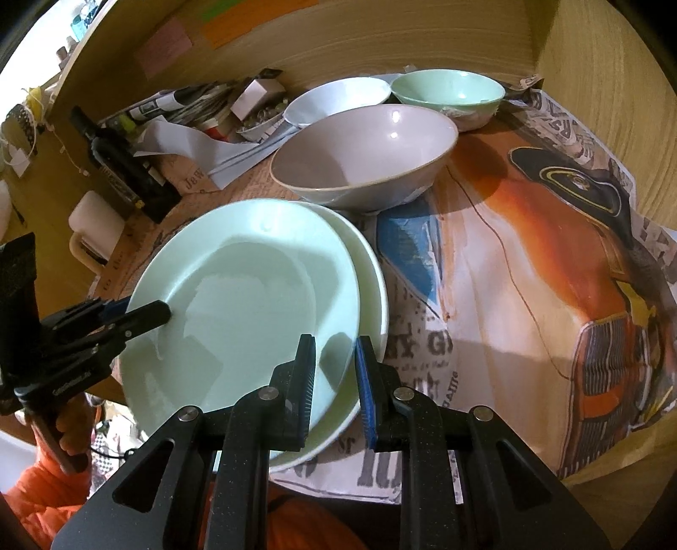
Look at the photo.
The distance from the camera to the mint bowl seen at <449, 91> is 0.27 m.
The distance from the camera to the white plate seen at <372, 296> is 0.14 m.
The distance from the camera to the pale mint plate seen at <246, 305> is 0.17 m.
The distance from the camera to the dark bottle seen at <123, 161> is 0.29 m.
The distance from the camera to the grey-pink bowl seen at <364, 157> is 0.25 m.
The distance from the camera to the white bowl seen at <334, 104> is 0.33 m.
